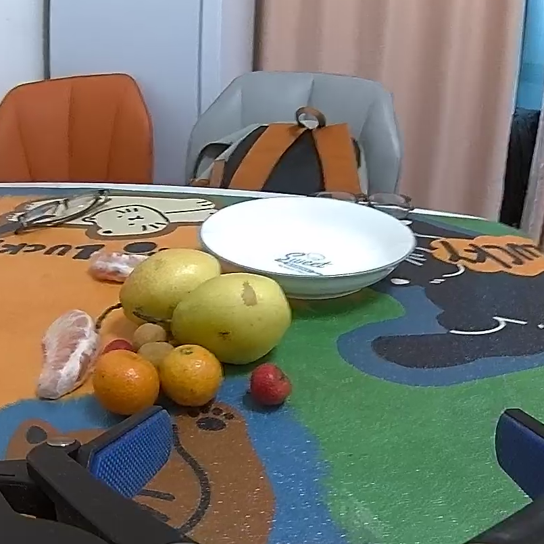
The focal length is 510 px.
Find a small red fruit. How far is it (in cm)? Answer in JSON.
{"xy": [270, 385], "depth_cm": 29.9}
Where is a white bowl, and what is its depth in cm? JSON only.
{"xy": [323, 248], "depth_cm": 51.9}
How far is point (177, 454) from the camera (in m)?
0.263
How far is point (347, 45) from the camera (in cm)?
154.7
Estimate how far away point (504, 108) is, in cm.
154.5
